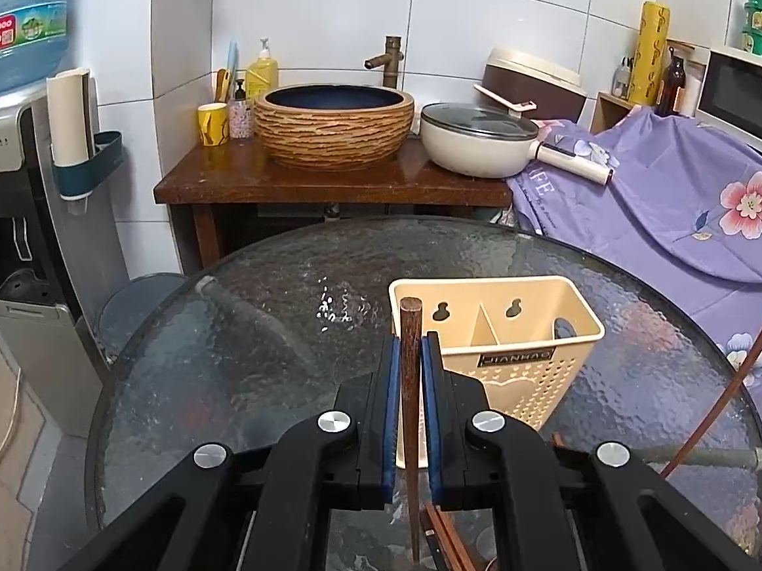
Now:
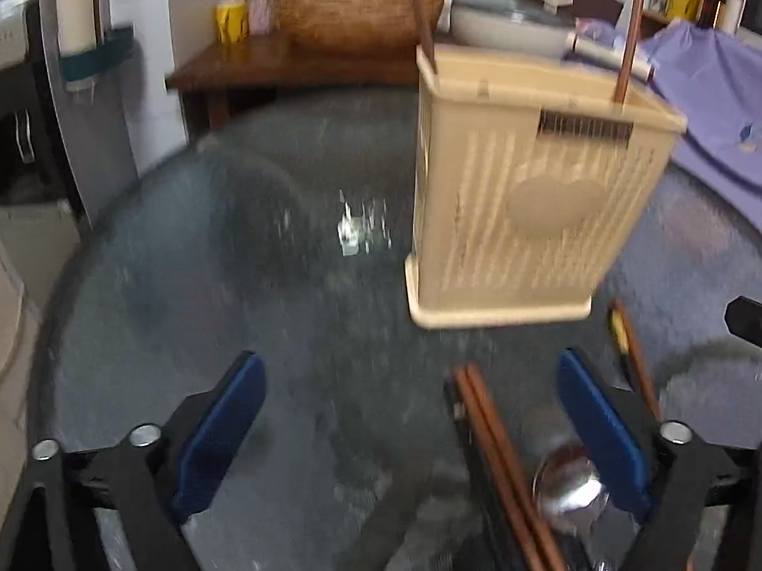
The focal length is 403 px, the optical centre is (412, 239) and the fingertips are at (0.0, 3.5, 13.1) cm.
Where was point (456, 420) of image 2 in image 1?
[429, 536]
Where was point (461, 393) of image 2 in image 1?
[432, 523]
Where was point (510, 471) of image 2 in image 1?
out of view
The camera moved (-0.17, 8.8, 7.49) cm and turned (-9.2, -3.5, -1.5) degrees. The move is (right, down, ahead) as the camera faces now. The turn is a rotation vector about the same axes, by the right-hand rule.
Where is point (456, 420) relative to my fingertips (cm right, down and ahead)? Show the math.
Same point in image 1: (429, 536)
Lens distortion: too large to triangulate
Depth by eye ≈ 20.9 cm
Right of the camera ≈ 2.4 cm
Down from the camera ≈ 10.1 cm
Offset = (right, down, depth) - fingertips = (2.4, 10.1, 20.9) - (0.0, 3.5, 13.1) = (2.4, 6.6, 7.8) cm
If I closed now, would that point be between the fingertips? no
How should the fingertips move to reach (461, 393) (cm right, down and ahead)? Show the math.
Same point in image 1: (432, 523)
Lens distortion: too large to triangulate
Depth by eye ≈ 21.7 cm
Right of the camera ≈ 2.8 cm
Down from the camera ≈ 8.8 cm
Offset = (right, down, depth) - fingertips = (2.8, 8.8, 21.7) - (0.0, 3.5, 13.1) = (2.8, 5.3, 8.6) cm
If I closed now, would that point be between the fingertips? no
